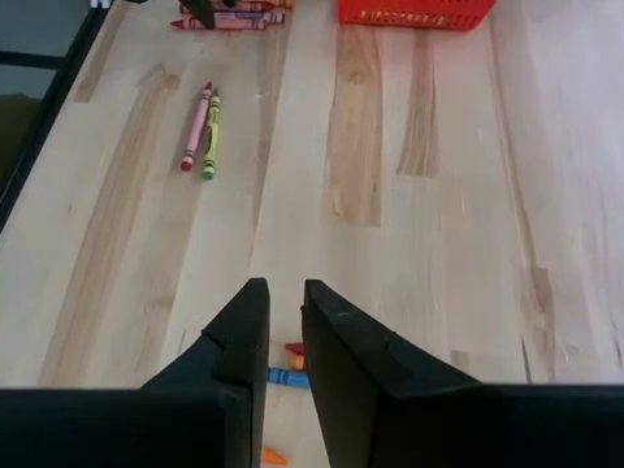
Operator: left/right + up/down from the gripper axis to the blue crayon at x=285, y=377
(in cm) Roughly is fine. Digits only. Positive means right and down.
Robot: [1, 11]
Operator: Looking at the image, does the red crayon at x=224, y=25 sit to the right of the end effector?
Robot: No.
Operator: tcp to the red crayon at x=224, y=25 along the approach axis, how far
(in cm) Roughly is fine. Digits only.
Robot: 35
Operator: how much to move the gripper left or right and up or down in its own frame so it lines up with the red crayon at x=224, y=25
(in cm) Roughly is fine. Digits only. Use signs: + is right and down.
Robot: [-4, -10]
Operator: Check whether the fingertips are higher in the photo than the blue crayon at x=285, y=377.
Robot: Yes.
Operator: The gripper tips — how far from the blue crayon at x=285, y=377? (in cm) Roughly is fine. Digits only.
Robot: 16
